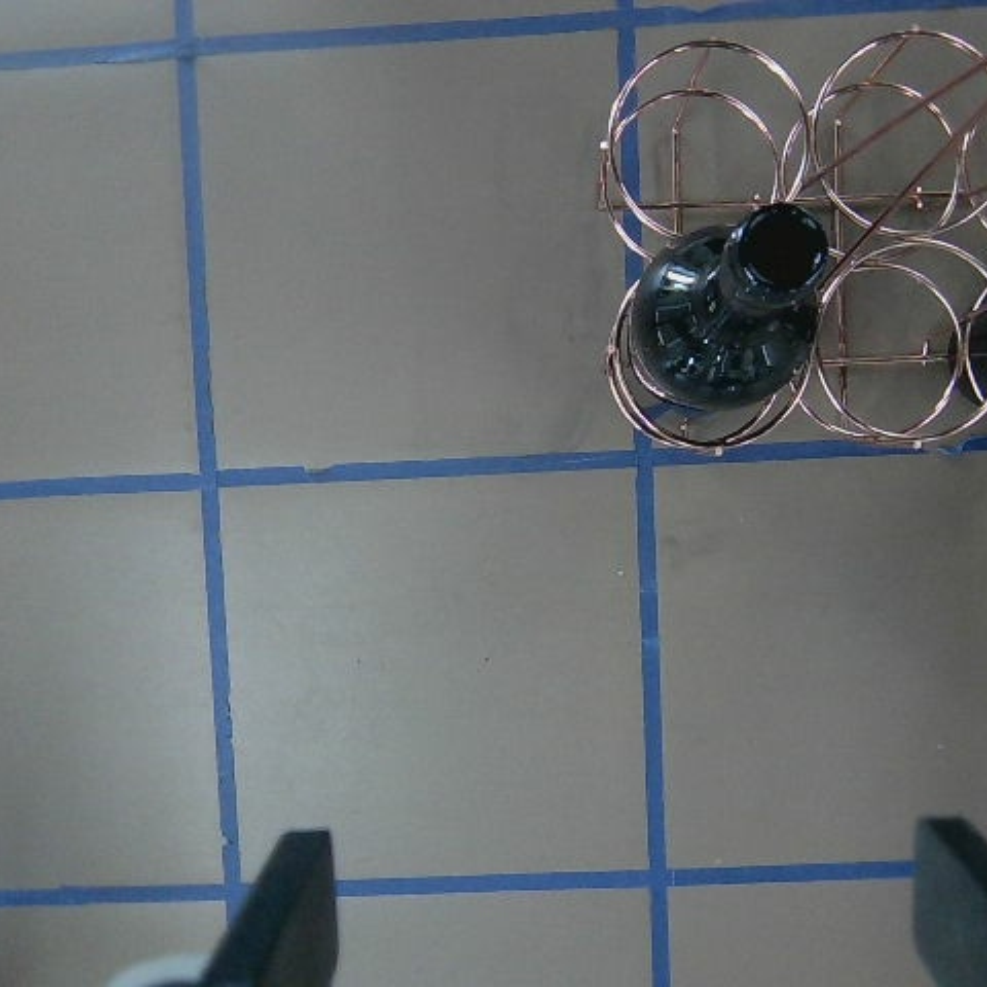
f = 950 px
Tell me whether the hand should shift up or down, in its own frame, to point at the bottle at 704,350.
Go up.
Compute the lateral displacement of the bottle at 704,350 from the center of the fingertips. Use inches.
About 1.8 in to the right.
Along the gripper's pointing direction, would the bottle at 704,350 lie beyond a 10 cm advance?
yes
